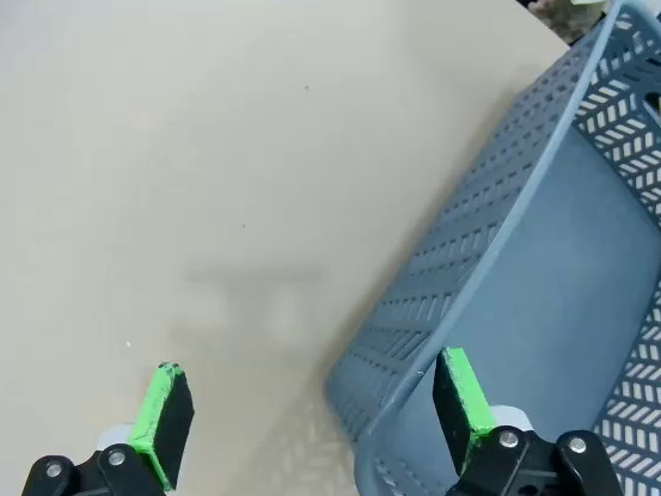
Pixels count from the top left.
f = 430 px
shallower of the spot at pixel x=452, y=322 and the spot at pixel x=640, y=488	The spot at pixel x=452, y=322
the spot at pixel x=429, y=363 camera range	128mm
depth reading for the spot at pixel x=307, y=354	246mm
